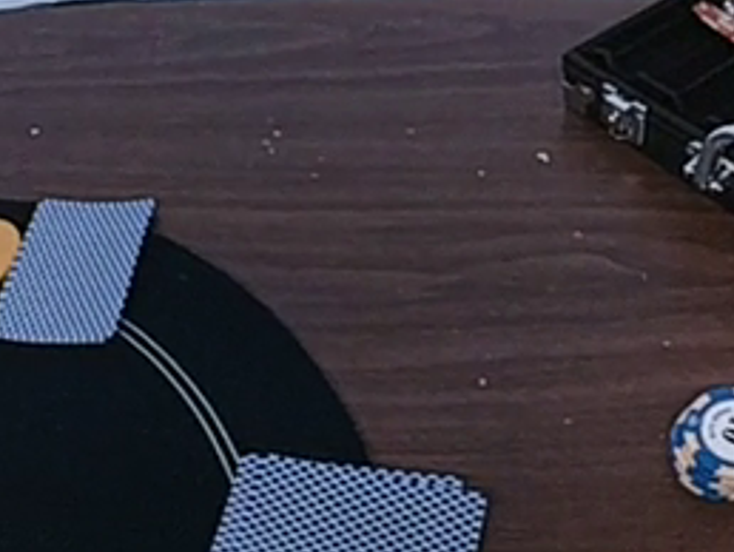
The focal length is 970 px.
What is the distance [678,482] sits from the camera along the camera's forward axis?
33.8 centimetres

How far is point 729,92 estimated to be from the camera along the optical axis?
459mm

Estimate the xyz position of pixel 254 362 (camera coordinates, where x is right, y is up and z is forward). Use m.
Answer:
(-0.046, -0.035, 0.394)

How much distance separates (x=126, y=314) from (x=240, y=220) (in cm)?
7.3

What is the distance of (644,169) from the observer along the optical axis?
451 mm

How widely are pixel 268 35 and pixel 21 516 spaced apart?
32.0cm

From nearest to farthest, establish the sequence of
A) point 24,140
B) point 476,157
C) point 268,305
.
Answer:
point 268,305 → point 476,157 → point 24,140

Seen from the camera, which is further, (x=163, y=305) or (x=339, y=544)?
(x=163, y=305)

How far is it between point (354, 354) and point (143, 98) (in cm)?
22.3

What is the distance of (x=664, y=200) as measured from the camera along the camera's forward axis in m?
0.435

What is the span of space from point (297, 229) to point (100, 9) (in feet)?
0.852

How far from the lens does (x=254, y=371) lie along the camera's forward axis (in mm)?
391

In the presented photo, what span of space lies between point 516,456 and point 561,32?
280mm

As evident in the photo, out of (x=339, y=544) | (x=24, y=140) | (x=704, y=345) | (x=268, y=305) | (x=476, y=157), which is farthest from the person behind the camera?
(x=24, y=140)

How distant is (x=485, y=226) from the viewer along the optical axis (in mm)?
436

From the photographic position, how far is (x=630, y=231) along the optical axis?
1.390ft

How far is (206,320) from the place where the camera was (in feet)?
1.348

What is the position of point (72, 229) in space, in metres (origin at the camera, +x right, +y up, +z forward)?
(-0.143, 0.022, 0.455)

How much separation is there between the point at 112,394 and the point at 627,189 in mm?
251

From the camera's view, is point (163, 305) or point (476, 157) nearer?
point (163, 305)

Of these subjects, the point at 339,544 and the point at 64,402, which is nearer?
the point at 339,544

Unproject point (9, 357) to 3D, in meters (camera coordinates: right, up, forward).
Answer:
(-0.158, -0.036, 0.408)

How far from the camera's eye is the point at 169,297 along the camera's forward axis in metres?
0.422
